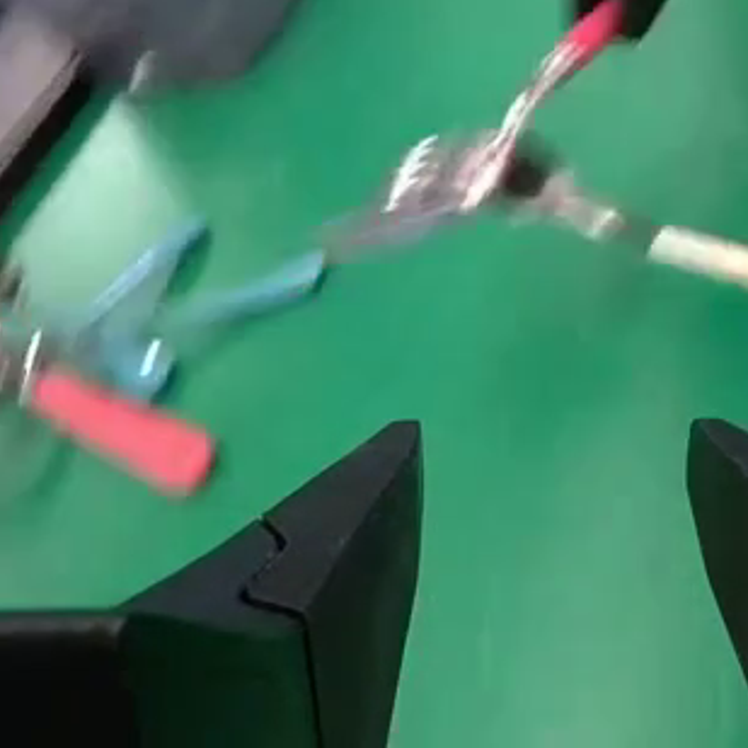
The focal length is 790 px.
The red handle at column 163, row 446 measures 0.9in across.
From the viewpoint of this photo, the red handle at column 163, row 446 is 11.4in away.
